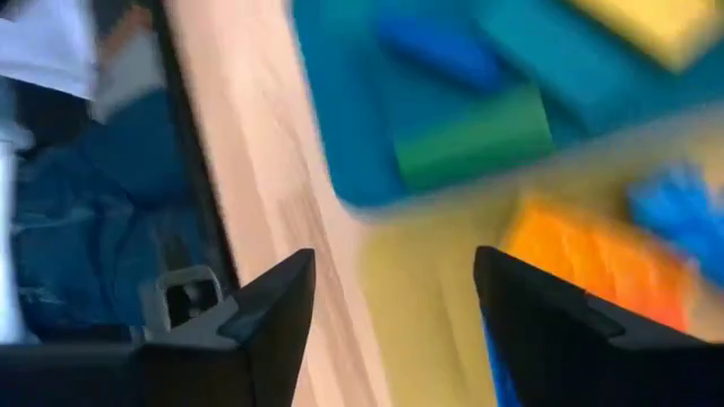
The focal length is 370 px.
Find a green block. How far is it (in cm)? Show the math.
Location: (493, 139)
Endpoints: (398, 163), (545, 117)
Span in pixels = sqrt((545 - 398)^2 + (163 - 117)^2) = 154 px
True span: about 7.4 cm
Depth = focal length * true span / span in pixels = 370 * 7.4 / 154 = 17.8 cm
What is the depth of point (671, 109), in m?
0.151
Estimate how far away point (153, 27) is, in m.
0.319
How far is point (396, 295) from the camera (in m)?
0.222
